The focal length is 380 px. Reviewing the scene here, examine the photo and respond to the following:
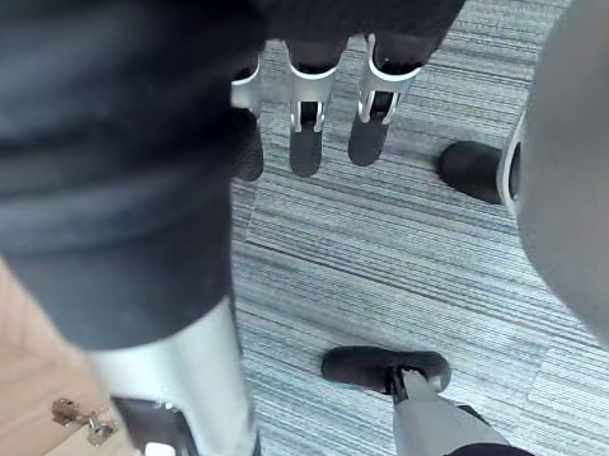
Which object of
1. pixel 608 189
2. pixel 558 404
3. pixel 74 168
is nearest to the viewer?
pixel 74 168

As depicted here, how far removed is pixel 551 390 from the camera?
1.838 ft

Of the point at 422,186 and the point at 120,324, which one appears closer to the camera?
the point at 120,324

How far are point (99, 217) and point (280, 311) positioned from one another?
0.59m

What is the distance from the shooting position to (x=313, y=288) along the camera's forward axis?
61.2 centimetres

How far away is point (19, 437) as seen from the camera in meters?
0.43

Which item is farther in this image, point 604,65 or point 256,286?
point 256,286

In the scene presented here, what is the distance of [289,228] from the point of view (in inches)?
24.21

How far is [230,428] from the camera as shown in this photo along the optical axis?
0.07 metres

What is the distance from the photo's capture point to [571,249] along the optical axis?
13.1 centimetres

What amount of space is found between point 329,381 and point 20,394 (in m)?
0.47

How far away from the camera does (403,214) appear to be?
0.59 m

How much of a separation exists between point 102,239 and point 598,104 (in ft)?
0.44

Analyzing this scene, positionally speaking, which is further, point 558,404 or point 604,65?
point 558,404

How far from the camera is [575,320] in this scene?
551mm

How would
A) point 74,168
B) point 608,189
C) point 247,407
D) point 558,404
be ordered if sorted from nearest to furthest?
point 74,168, point 247,407, point 608,189, point 558,404

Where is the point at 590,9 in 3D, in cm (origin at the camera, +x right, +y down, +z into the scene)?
(8.3, -6.4, 12.7)

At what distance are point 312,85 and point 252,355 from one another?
561 millimetres

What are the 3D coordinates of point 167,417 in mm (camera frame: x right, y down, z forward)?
(-25, 35, 65)

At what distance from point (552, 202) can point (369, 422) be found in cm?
57.0

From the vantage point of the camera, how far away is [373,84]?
0.478 ft

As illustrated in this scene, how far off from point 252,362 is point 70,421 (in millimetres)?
284

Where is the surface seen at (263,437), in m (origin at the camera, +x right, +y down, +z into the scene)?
(-0.070, 0.366, 0.640)
